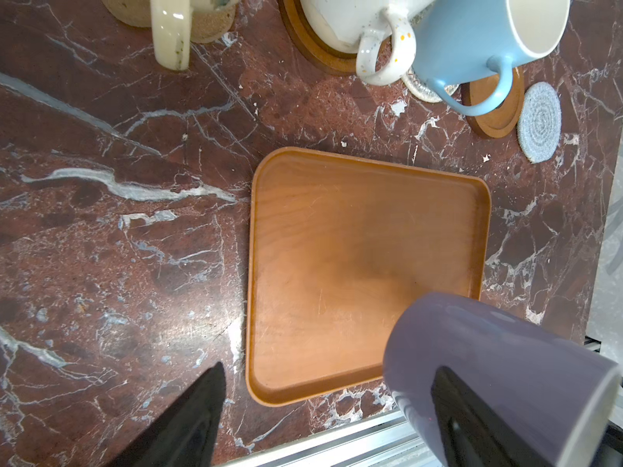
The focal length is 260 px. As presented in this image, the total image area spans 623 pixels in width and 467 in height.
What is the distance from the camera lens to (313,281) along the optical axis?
25.8 centimetres

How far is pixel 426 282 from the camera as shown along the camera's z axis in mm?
317

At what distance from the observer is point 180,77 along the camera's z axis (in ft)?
0.66

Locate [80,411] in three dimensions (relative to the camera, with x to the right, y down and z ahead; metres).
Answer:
(-0.168, 0.122, 0.204)

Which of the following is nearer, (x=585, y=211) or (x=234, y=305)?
(x=234, y=305)

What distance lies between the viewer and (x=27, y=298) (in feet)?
0.61

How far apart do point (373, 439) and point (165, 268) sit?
0.992ft

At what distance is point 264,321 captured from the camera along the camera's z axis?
0.802 feet

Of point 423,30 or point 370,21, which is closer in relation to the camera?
point 370,21

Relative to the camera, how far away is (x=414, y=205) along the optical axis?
296 mm

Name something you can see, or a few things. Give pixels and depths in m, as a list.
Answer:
- lavender cup [481,364]: 0.124 m

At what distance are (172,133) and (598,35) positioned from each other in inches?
26.19

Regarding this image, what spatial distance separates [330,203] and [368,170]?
53 mm

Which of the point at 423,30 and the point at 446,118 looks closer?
the point at 423,30

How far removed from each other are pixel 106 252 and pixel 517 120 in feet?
1.55

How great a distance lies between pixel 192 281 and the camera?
0.22 m

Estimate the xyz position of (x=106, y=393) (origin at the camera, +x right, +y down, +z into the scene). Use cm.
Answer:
(-15.4, 11.3, 20.8)

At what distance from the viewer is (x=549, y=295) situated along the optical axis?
443mm
